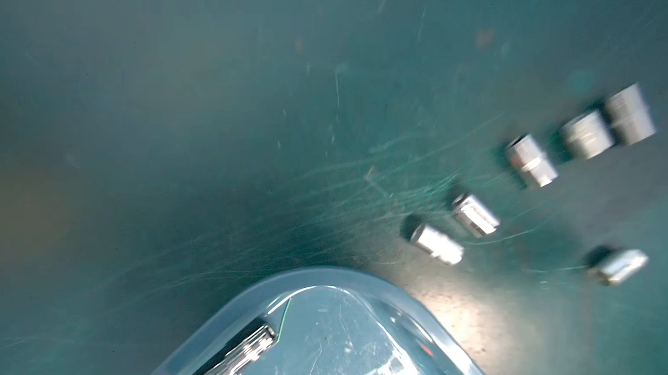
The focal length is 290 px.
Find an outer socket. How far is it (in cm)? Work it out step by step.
Position in the image: (530, 162)
Edge pixels: (514, 140), (547, 184)
Size in pixels = √((547 − 514)² + (184 − 140)²) = 55 px
Physical size ≈ 2.7 cm
Distance from the camera = focal length × physical size ÷ size in pixels = 290 × 2.7 ÷ 55 = 14.2 cm
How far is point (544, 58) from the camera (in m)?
0.149
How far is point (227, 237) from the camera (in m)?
0.154
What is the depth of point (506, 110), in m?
0.151
